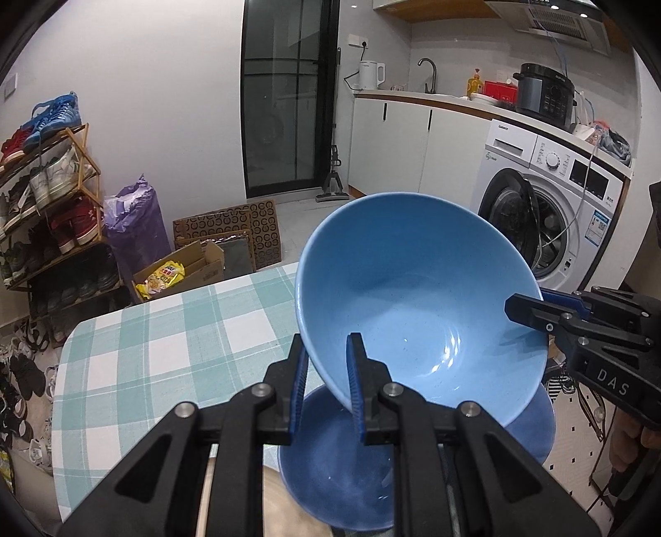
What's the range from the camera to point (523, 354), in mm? 127 millimeters
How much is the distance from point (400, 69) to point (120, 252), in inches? 89.7 inches
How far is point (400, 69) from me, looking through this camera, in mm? 1590 millimeters
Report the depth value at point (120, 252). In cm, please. 66.3 centimeters
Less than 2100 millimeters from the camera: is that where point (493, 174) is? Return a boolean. true
